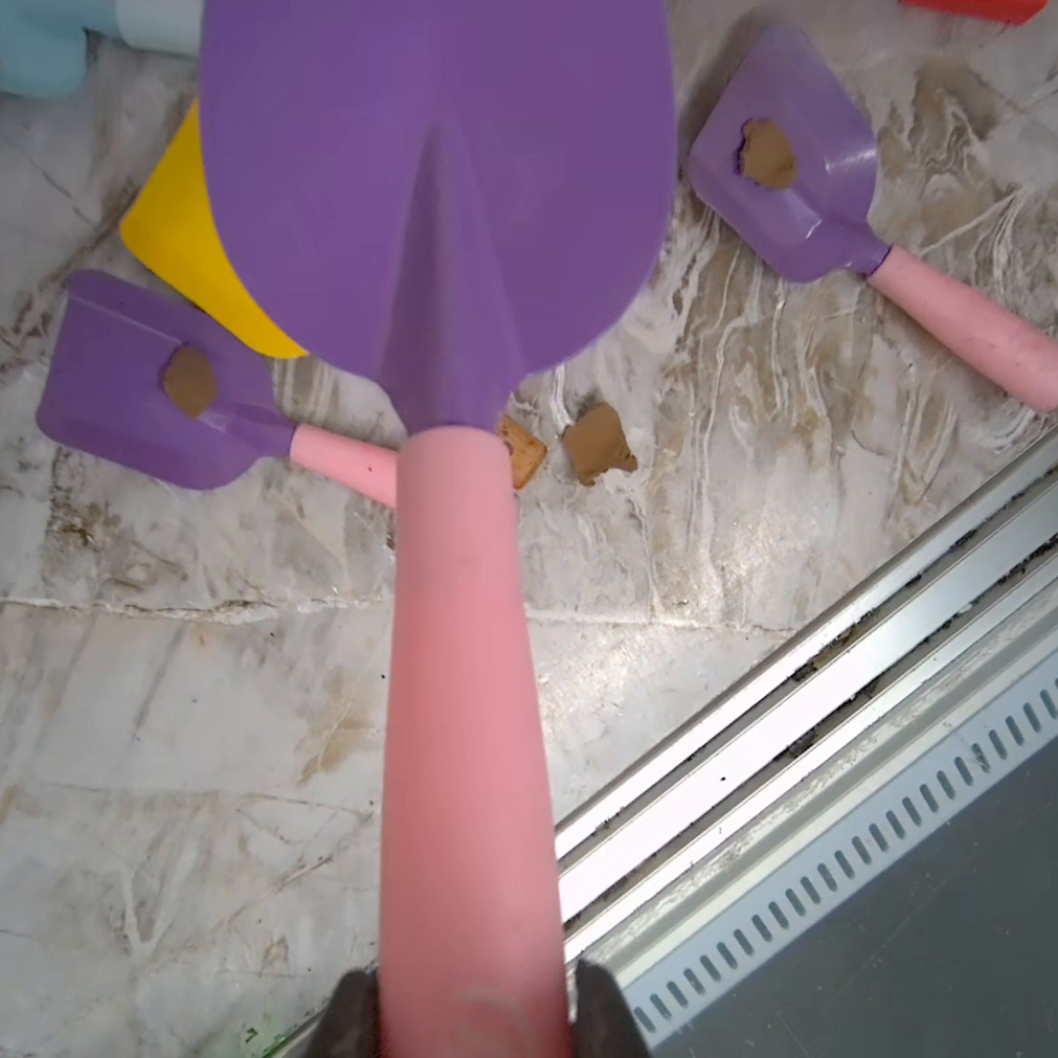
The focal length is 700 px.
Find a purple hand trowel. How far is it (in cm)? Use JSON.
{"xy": [110, 409], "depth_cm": 29.3}
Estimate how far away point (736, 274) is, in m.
0.323
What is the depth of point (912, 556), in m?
0.352
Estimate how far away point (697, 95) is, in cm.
31.0
